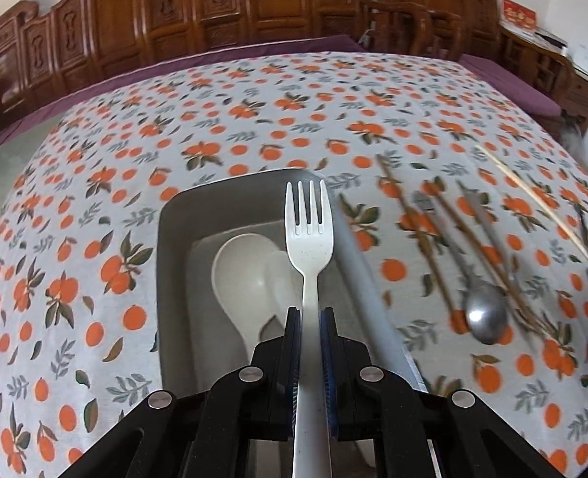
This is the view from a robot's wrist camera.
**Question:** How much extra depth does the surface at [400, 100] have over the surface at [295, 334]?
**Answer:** 311 mm

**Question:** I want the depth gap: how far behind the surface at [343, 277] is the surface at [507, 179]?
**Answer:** 78 mm

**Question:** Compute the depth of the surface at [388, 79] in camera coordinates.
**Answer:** 476 mm

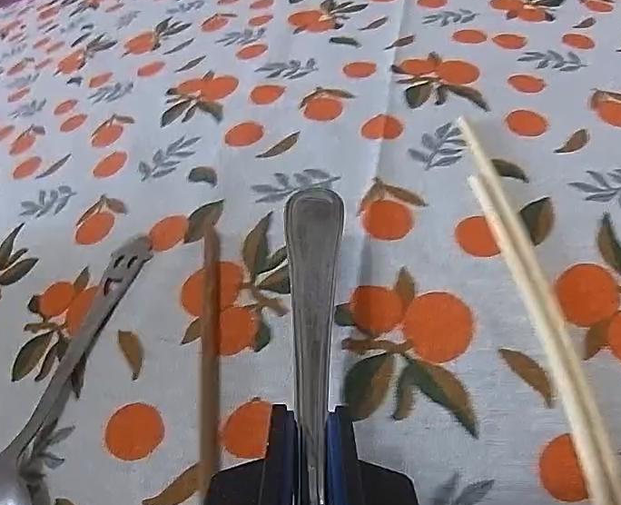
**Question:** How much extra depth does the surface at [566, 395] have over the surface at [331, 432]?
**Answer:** 43 mm

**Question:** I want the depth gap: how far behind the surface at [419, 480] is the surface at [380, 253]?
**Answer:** 61 mm

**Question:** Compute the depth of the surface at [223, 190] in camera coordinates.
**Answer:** 251 mm

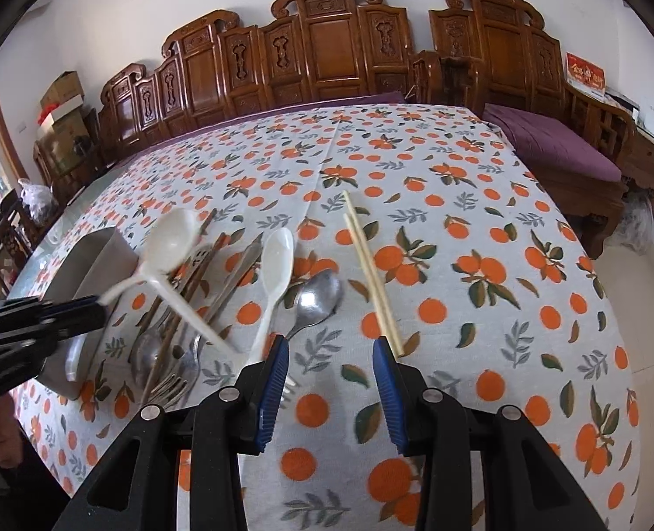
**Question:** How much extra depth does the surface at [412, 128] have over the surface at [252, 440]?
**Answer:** 355 mm

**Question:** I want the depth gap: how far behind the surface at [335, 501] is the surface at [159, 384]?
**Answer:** 62 mm

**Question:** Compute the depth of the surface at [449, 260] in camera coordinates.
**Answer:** 206 mm

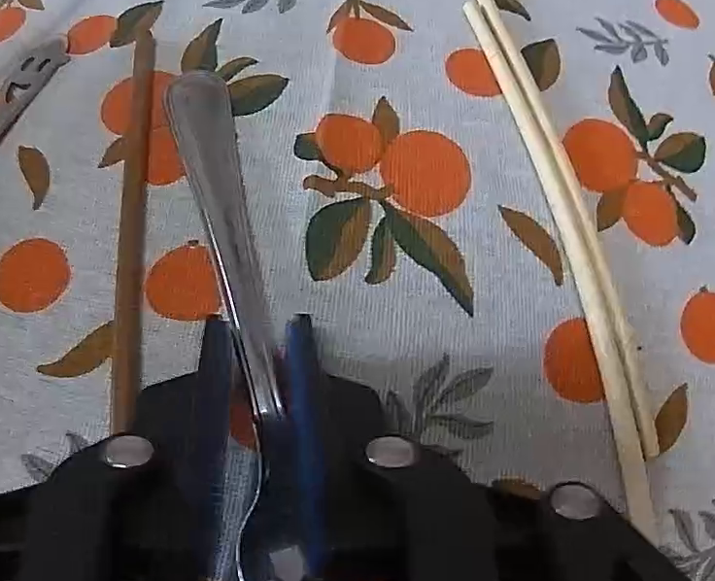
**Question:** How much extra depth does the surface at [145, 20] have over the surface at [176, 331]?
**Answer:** 46 mm

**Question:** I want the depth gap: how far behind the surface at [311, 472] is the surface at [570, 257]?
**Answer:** 63 mm

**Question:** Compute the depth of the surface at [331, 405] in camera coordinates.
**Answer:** 99 mm

